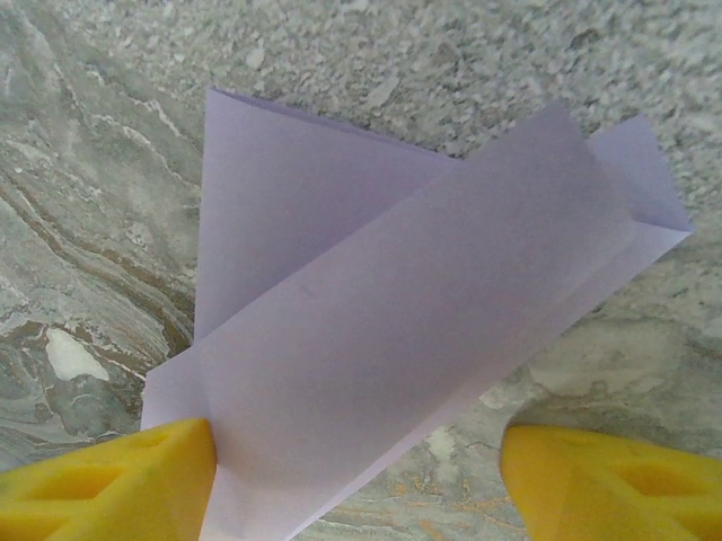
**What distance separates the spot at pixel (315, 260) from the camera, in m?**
Approximately 0.082m

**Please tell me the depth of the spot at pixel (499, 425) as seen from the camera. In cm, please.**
Approximately 8.9cm

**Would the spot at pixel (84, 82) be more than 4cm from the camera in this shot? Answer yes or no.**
Yes

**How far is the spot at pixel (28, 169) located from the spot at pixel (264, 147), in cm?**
Approximately 6.3cm

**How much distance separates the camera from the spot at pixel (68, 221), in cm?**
Approximately 10.3cm

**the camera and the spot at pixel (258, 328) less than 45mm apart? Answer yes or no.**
No

